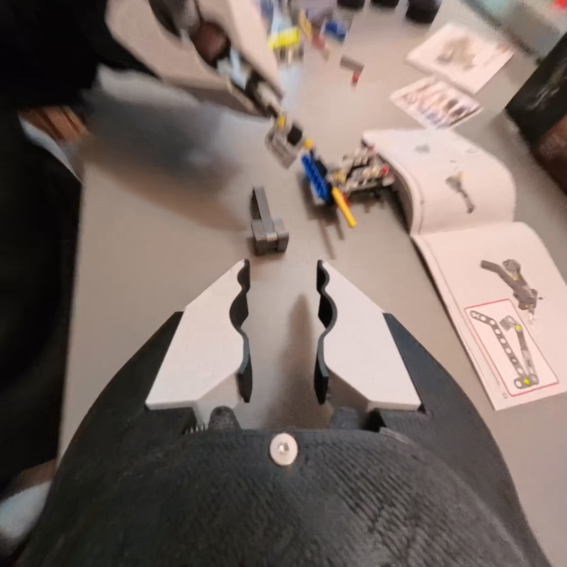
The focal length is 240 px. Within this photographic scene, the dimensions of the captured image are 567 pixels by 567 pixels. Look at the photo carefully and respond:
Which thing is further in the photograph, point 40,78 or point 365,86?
point 365,86

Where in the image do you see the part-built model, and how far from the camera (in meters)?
(346, 174), 0.214 meters

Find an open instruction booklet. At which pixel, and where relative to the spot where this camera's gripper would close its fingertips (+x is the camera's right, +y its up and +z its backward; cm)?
[460,214], offset (15.3, 4.5, -5.3)

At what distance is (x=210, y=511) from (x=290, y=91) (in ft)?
1.161

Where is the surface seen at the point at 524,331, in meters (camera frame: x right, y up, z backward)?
(0.177, -0.035, -0.175)

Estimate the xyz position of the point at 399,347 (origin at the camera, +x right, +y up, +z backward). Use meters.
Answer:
(0.038, -0.021, -0.078)

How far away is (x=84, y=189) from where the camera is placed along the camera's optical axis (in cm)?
20.3

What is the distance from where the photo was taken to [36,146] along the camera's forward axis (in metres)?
0.224

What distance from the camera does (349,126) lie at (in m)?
0.260

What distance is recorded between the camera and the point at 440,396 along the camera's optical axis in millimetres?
64

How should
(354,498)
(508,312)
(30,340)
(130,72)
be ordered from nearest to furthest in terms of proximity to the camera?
(354,498) < (30,340) < (508,312) < (130,72)

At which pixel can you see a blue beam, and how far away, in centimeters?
[316,178], 19.9 centimeters

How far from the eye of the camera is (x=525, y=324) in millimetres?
177

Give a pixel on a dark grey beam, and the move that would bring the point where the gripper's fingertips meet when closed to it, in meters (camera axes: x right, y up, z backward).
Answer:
(267, 221), offset (-0.012, 0.033, -0.028)

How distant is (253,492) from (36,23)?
343mm

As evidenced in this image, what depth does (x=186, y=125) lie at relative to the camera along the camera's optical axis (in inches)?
9.54

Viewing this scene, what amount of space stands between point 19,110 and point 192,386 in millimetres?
350

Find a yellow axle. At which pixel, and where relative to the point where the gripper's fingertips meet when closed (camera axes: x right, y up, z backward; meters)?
(343, 208), offset (0.044, 0.040, -0.022)

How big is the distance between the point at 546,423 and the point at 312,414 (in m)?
0.150

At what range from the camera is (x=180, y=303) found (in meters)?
0.170

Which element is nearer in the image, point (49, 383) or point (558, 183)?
point (49, 383)

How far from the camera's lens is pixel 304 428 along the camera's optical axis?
0.472 ft
